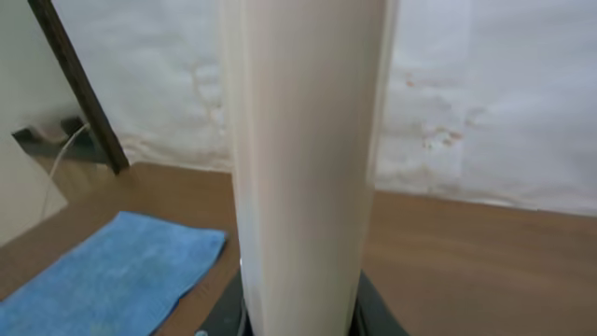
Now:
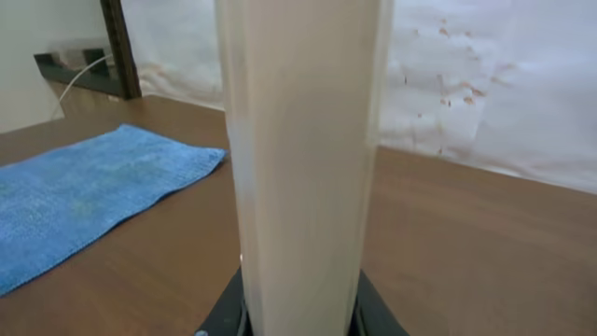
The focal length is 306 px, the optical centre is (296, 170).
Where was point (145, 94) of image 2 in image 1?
[132, 163]
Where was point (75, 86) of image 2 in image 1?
[61, 160]
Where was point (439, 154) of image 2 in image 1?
[429, 192]
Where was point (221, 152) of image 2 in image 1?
[222, 235]
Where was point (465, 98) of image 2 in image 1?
[444, 141]
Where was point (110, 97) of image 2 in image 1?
[98, 165]
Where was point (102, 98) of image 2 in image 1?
[91, 169]
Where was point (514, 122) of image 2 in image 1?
[495, 158]
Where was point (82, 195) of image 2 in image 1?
[98, 316]
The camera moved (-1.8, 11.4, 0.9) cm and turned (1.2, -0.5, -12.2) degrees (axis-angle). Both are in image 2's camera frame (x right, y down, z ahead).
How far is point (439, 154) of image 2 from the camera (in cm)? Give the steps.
Match in image 1: (429, 192)
Lens distortion: small
Without the rotation = (429, 192) rotated by (-1.2, 0.5, 12.2) degrees = (424, 227)
Shift in y = 227 − 154 = 73 px
Pixels from centre = 227 − 170 = 57 px
Depth = (focal length × move down − pixels from centre × move ahead) ÷ shift = (306 × 11.4 − 57 × 0.9) ÷ 73 = (3488.4 − 51.3) ÷ 73 = 3437.1 ÷ 73 = 47.1 cm
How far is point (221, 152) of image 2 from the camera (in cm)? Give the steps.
Match in image 1: (222, 235)
Lens distortion: small
Without the rotation = (222, 235) rotated by (-1.2, 0.5, 12.2) degrees = (212, 225)
Shift in y = 225 − 152 = 73 px
Pixels from centre = 225 − 170 = 55 px
Depth = (focal length × move down − pixels from centre × move ahead) ÷ shift = (306 × 11.4 − 55 × 0.9) ÷ 73 = (3488.4 − 49.5) ÷ 73 = 3438.9 ÷ 73 = 47.1 cm
